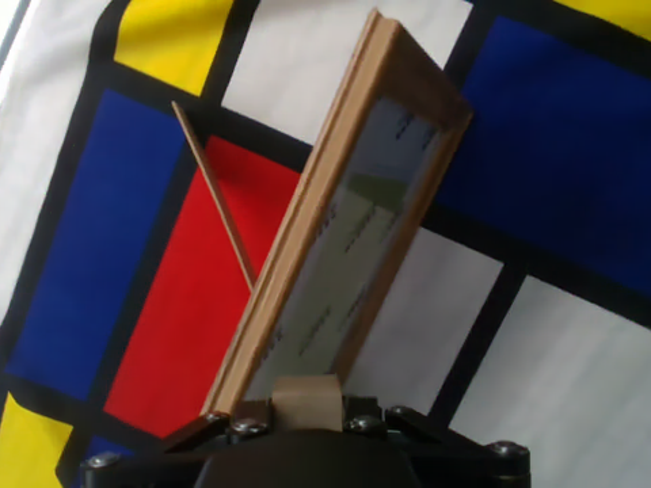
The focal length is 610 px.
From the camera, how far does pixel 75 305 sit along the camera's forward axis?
58.8 cm

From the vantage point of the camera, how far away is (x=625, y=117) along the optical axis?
1.662 feet

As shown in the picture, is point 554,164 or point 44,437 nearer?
point 554,164

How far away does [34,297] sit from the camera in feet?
1.937

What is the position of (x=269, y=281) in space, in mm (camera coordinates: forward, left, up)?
(305, 28, -19)

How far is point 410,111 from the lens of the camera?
0.381 meters

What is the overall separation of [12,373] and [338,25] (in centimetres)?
45.6

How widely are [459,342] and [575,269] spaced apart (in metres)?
0.118

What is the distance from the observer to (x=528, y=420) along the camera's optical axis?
560 millimetres

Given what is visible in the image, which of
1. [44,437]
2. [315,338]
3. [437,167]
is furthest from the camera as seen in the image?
[44,437]

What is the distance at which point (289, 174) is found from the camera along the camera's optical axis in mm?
543

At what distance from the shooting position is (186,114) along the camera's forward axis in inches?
21.39

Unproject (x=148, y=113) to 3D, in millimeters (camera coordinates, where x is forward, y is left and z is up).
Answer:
(546, 158, 117)

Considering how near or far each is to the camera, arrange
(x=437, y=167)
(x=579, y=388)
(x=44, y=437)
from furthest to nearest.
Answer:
(x=44, y=437), (x=579, y=388), (x=437, y=167)

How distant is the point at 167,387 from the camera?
59.2 cm

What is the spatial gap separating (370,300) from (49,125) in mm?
332

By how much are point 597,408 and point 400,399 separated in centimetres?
17.3

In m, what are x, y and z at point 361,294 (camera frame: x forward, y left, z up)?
(0.515, -0.030, -0.043)

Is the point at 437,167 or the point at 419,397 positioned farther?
the point at 419,397

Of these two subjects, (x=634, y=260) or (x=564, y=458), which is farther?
(x=564, y=458)

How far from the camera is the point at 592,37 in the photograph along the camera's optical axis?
1.634 ft

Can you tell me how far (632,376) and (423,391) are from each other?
180 millimetres

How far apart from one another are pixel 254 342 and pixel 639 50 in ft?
1.310
